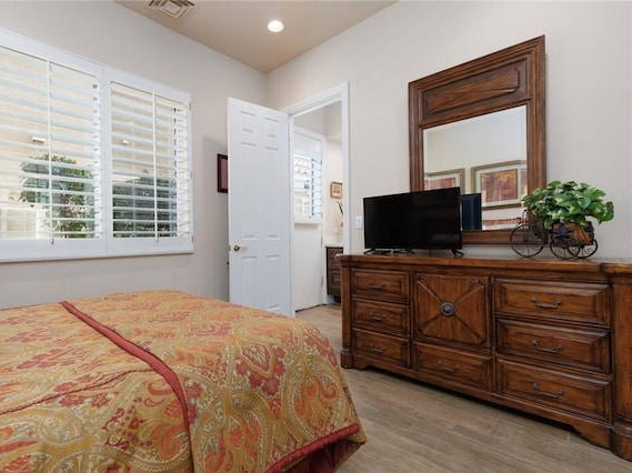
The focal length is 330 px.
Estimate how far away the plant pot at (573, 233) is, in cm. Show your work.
Edges: (552, 234), (594, 233)
True span ≈ 23.3 cm
Span in pixels = sqrt((594 - 552)^2 + (234 - 233)^2) = 42 px
Distance from the camera = focal length * true span / span in pixels = 330 * 23.3 / 42 = 183.1 cm
